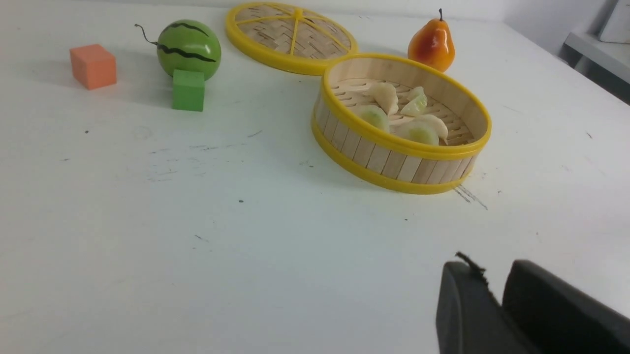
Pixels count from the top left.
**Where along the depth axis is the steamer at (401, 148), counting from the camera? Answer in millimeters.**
I'd say 482mm.

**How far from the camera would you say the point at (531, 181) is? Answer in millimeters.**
Its depth is about 605mm.

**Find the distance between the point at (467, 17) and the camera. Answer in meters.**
Depth: 1.091m.

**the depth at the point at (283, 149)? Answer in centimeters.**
Close to 52.4cm.

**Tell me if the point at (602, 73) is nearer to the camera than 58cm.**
Nope

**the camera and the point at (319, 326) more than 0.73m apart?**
Nope

